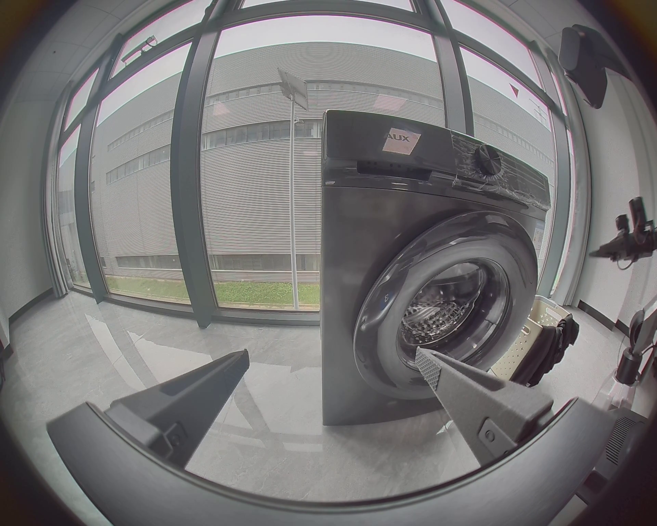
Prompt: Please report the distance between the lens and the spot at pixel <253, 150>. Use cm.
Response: ~77.5 cm

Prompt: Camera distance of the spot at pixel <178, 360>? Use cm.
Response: ~65.2 cm

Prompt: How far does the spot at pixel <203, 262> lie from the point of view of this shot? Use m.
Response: ~0.912 m

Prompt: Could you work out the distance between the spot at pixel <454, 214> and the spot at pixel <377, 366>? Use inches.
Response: ~12.5 in

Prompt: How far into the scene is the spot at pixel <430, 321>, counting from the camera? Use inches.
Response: ~16.9 in

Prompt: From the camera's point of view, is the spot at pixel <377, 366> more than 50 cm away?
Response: no

